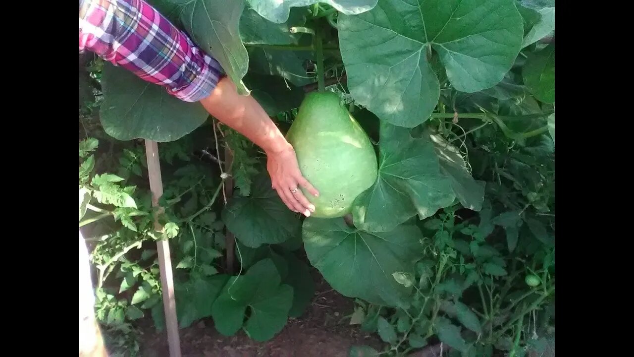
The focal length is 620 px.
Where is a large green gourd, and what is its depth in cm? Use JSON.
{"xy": [332, 153], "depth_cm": 136.3}
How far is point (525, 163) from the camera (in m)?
1.716
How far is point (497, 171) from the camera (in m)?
1.720
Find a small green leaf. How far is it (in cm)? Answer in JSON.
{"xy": [260, 216], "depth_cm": 171.7}
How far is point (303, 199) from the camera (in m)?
1.378
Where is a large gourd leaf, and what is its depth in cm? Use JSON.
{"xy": [362, 258], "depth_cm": 163.2}
